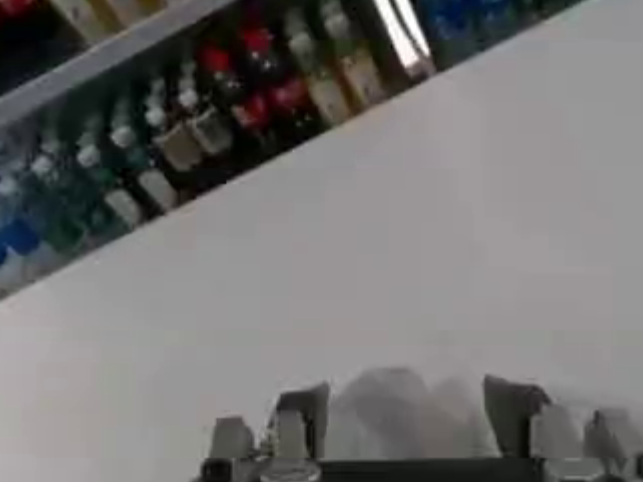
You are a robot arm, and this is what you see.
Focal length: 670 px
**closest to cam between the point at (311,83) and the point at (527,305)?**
point at (527,305)

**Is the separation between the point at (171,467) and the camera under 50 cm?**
Yes

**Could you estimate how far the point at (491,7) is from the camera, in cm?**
112.1

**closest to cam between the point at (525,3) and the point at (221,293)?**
point at (221,293)

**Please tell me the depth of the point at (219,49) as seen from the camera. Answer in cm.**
120.9

